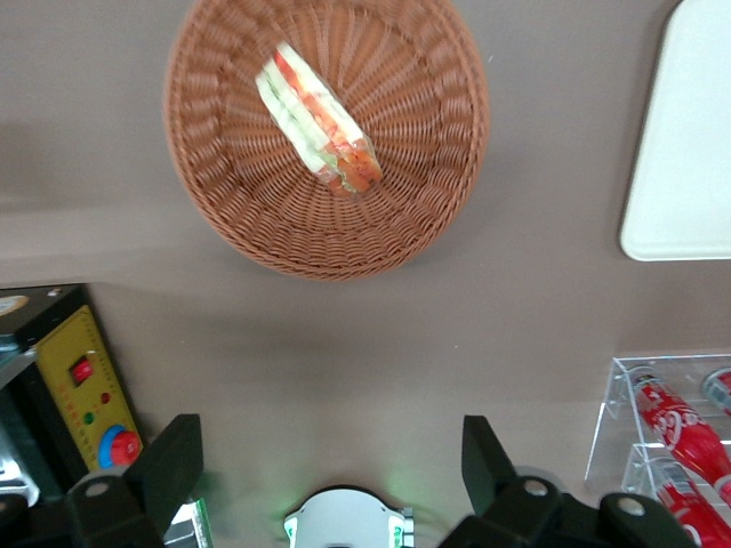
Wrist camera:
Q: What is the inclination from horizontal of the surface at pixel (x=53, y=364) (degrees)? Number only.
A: 87
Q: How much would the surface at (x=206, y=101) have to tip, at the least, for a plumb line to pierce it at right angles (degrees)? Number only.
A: 58
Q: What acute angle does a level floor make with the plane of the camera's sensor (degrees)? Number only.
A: 24
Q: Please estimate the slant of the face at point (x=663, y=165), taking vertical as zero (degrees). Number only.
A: 89
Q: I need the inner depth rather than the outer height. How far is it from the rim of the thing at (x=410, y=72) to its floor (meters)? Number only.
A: 0.043
